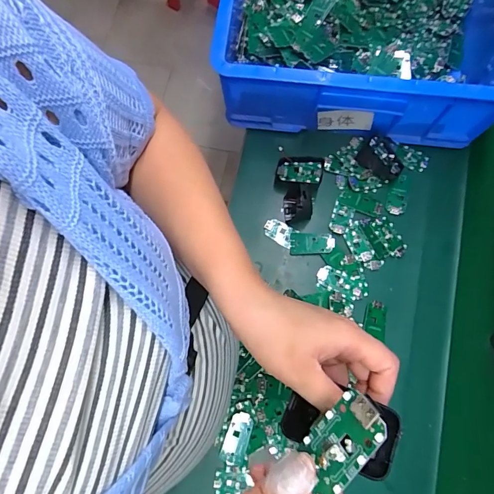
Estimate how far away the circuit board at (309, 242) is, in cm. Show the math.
Opposite edges: (290, 244), (335, 244)
Real size ≈ 6.8 cm
Size in pixels = 335 − 290 = 45 px
Focal length ≈ 380 px
Depth = focal length × real size / size in pixels = 380 × 6.8 / 45 = 57.4 cm
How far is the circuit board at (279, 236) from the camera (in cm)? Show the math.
Opposite edges: (265, 223), (291, 240)
Real size ≈ 4.7 cm
Size in pixels = √((291 − 265)² + (240 − 223)²) = 31 px
Depth = focal length × real size / size in pixels = 380 × 4.7 / 31 = 57.6 cm
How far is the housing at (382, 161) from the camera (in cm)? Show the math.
Opposite edges: (362, 143), (401, 172)
Real size ≈ 7.3 cm
Size in pixels = √((401 − 362)² + (172 − 143)²) = 49 px
Depth = focal length × real size / size in pixels = 380 × 7.3 / 49 = 56.6 cm
